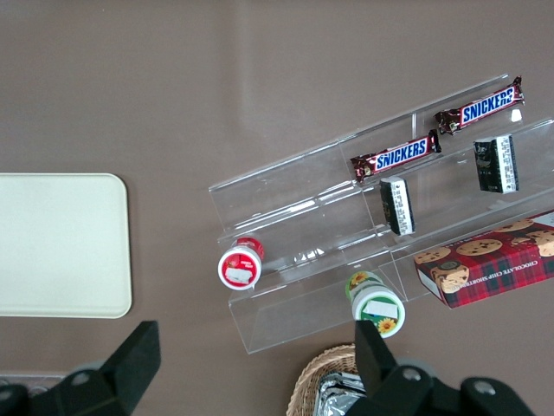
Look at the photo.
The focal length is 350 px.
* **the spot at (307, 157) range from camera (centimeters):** 56.8
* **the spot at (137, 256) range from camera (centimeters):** 60.3
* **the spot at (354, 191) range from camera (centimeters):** 57.3
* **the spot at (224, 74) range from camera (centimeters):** 56.3
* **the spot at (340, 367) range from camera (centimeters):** 61.1
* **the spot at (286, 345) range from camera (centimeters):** 61.2
